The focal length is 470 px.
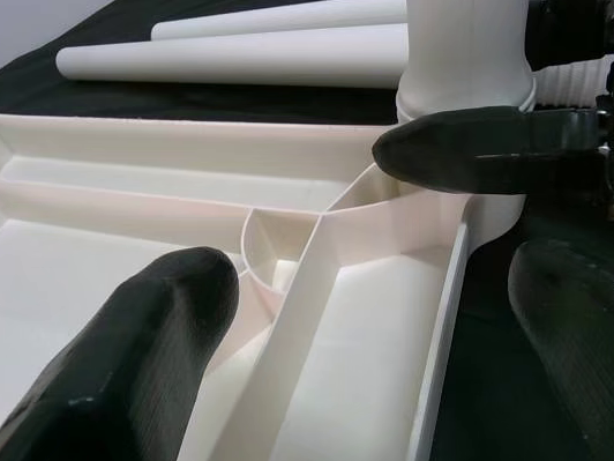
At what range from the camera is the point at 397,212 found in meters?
0.194

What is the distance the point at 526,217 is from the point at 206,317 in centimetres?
16.7

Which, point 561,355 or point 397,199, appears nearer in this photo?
point 561,355

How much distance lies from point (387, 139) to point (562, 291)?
0.304 feet

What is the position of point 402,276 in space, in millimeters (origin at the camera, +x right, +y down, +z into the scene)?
(41, 20, 201)

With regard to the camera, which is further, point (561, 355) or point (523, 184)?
point (523, 184)

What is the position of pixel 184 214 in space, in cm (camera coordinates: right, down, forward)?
(-5.9, -0.8, 22.9)

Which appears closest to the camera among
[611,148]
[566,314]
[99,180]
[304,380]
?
[566,314]

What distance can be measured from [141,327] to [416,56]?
13.8 centimetres

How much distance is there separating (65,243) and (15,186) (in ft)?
0.159

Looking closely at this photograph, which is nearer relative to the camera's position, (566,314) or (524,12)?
(566,314)

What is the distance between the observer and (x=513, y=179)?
0.140m

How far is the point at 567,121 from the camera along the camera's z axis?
0.131m

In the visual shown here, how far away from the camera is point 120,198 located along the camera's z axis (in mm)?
242

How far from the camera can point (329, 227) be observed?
202mm

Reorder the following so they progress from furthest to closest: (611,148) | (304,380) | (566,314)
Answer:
(304,380) > (611,148) > (566,314)

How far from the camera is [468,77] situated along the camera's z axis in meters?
0.158

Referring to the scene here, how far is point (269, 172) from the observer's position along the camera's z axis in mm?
263

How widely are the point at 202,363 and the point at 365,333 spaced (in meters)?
0.109

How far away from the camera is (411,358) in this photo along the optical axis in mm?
175

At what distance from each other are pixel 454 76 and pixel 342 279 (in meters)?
0.096

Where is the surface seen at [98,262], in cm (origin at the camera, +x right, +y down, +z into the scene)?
(-11.1, 1.7, 25.5)

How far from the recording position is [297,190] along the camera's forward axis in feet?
0.839
